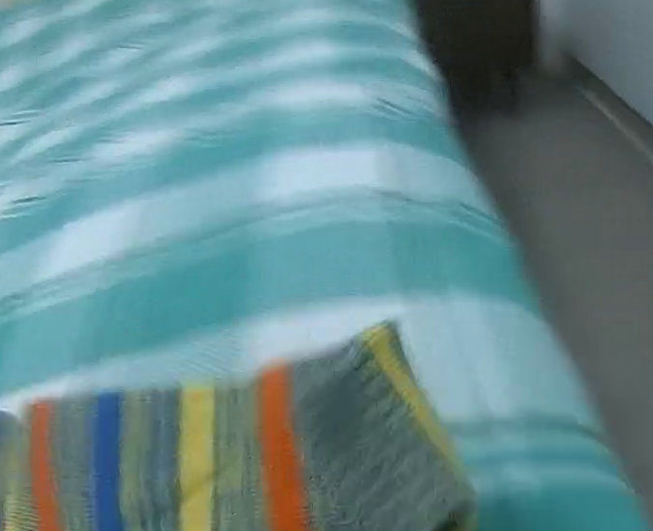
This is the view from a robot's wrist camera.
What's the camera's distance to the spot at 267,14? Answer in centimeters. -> The depth is 88.2 cm.
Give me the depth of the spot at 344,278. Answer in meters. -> It's 0.308 m away.
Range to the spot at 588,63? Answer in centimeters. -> It's about 144.4 cm away.
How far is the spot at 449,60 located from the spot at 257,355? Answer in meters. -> It's about 1.255 m.
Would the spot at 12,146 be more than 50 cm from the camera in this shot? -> Yes
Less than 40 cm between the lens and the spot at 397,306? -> Yes
